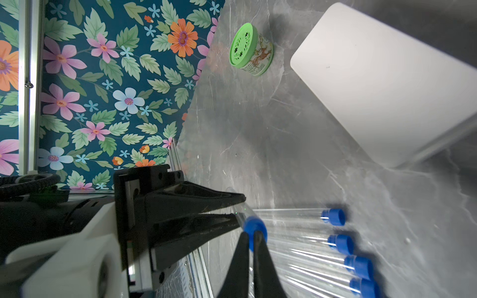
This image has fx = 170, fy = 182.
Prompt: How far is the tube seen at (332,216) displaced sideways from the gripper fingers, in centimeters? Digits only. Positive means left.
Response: -8.6

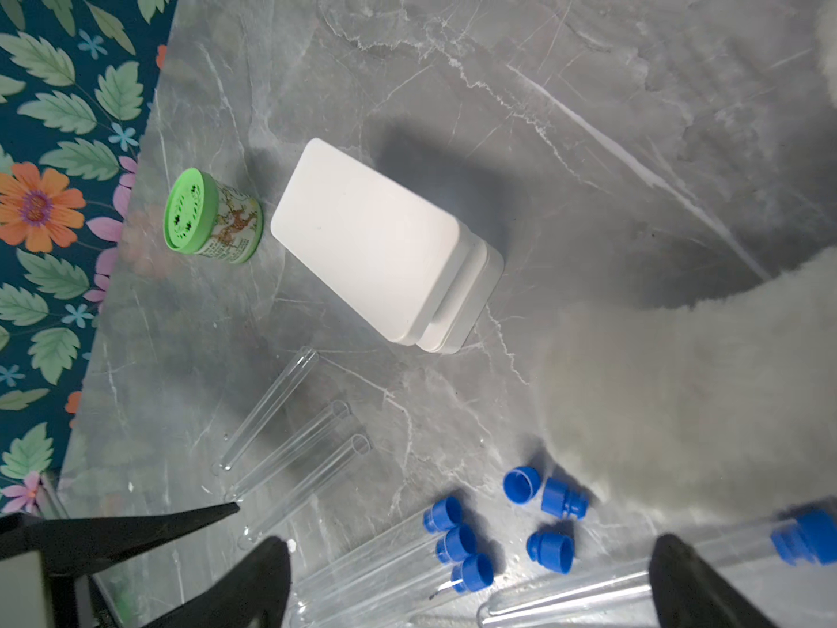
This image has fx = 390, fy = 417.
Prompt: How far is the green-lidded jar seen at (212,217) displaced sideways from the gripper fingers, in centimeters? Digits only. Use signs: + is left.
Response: 20.5

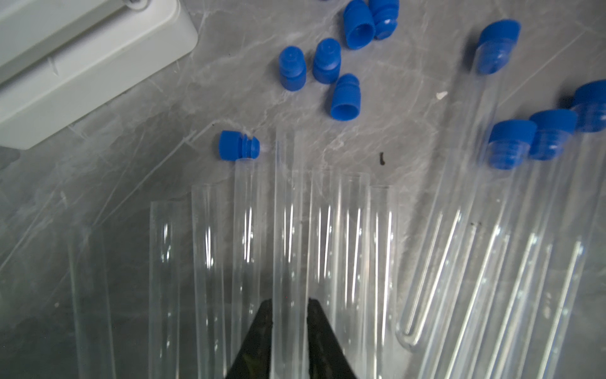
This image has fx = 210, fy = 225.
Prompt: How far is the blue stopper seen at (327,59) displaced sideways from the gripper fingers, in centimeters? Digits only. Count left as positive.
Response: -1.7

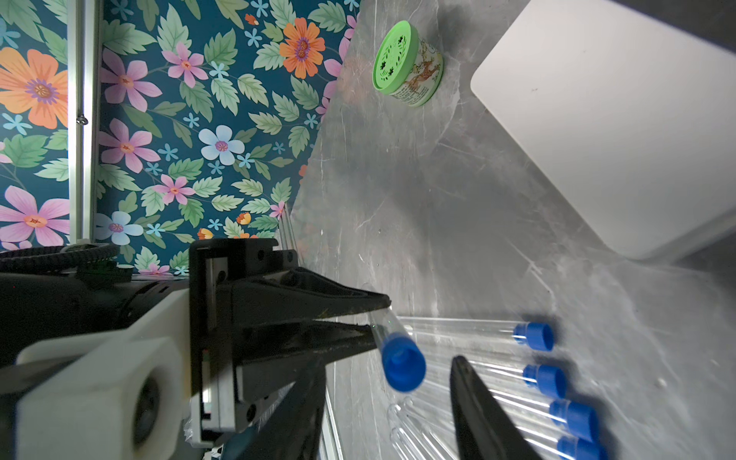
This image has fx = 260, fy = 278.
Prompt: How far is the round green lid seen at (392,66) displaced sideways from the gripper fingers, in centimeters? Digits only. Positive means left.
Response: -1.0

